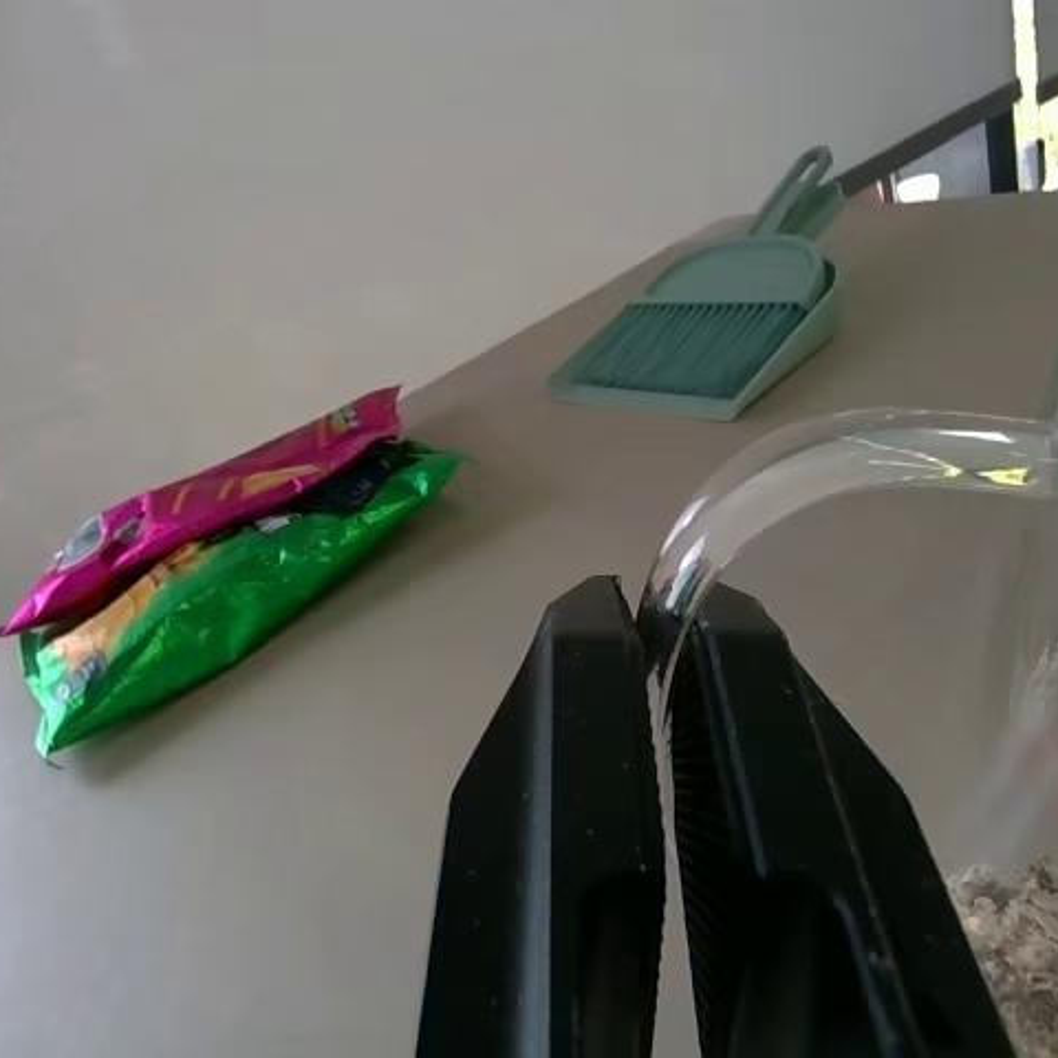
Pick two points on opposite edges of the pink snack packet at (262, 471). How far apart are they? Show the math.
Real size ≈ 20.3 cm
Opposite edges: (21, 602), (397, 399)
Apparent size = √((397 − 21)² + (602 − 399)²) = 427 px
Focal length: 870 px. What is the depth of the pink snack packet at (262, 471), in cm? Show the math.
Distance = focal length × real size / apparent size = 870 × 20.3 / 427 = 41.4 cm
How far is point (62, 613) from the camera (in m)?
0.375
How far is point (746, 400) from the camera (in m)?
0.384
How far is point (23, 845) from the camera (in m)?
0.283
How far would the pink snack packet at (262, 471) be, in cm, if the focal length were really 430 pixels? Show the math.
Distance = focal length × real size / apparent size = 430 × 20.3 / 427 = 20.4 cm
